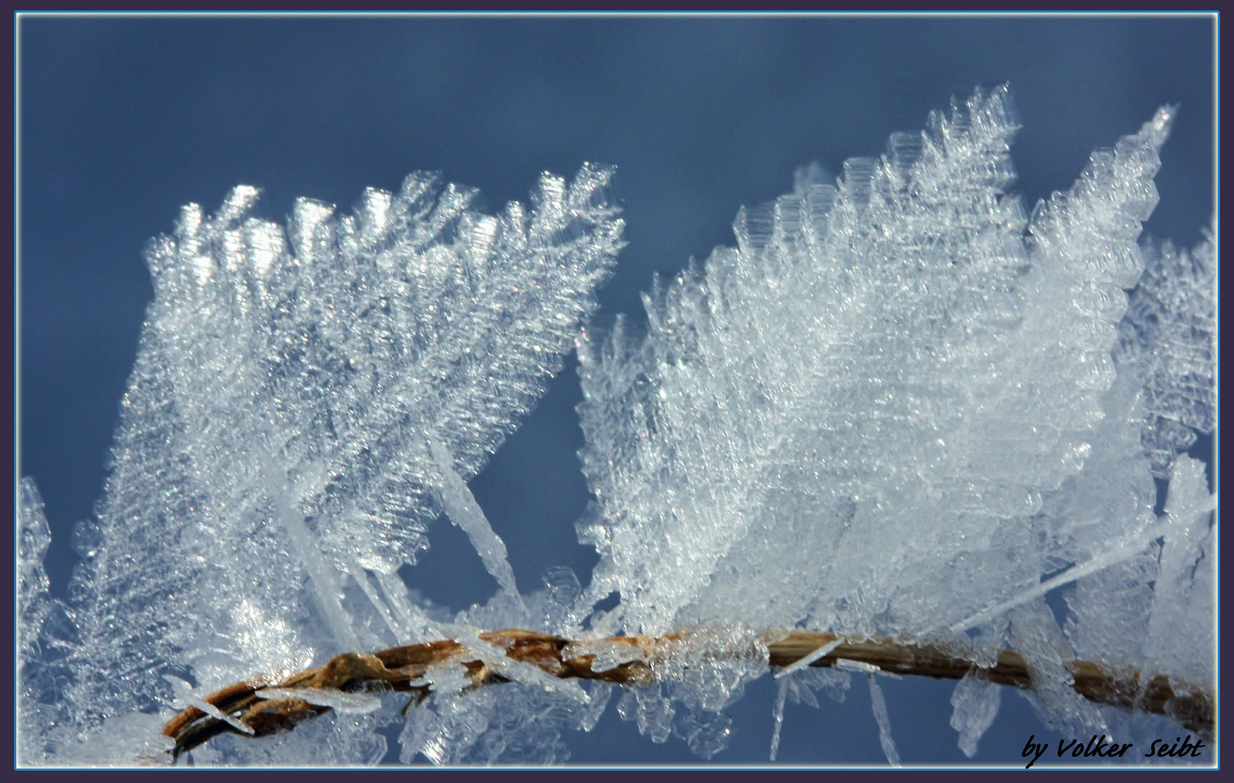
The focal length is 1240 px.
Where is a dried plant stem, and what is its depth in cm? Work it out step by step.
Position in the image: (578, 667)
Endpoints: (170, 726), (1207, 689)
Apparent span = sqrt((1207 - 170)**2 + (726 - 689)**2) = 1038 px
Physical span ~ 3.5 cm
Distance from the camera = focal length * physical span / apparent span = 1240 * 3.5 / 1038 = 4.2 cm
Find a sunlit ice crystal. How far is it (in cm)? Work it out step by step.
Position in the image: (315, 425)
Endpoints: (63, 707), (586, 169)
Apparent span = sqrt((586 - 63)**2 + (707 - 169)**2) = 750 px
Physical span ~ 2.7 cm
Distance from the camera = focal length * physical span / apparent span = 1240 * 2.7 / 750 = 4.5 cm
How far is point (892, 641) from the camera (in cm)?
4.2
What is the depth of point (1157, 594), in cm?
4.4
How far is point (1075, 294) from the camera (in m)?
0.041
